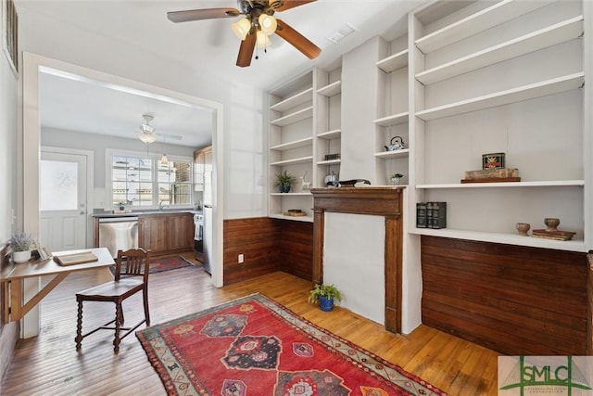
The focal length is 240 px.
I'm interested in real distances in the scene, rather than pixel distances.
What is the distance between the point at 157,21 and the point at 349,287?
10.9 feet

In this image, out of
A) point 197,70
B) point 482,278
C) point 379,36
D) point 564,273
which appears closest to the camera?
point 564,273

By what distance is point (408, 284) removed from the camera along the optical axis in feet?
7.38

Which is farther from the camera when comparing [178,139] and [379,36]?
[178,139]

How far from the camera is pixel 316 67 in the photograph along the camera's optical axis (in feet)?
10.6

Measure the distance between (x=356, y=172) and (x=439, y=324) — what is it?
170 cm

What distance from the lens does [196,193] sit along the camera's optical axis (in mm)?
6527

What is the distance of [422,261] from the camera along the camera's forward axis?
7.94 feet

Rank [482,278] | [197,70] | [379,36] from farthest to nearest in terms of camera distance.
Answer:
[197,70]
[379,36]
[482,278]

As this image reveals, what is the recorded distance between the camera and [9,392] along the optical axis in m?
1.56

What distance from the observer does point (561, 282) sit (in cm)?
172

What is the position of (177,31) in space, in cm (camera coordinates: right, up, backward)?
(-122, 170, -249)

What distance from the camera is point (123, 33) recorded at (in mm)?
2523

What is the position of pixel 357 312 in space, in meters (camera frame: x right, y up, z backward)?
(0.65, -1.22, -2.59)

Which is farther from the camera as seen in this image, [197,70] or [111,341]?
[197,70]

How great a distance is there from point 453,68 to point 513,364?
2393mm

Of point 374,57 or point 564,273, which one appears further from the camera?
point 374,57

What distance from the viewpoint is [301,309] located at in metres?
2.72

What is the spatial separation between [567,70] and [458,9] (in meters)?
1.04

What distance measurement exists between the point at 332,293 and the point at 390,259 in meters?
0.80

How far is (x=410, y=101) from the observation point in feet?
7.47

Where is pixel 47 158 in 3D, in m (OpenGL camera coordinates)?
(-4.92, 0.79, -4.80)

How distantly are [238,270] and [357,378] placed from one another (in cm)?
231
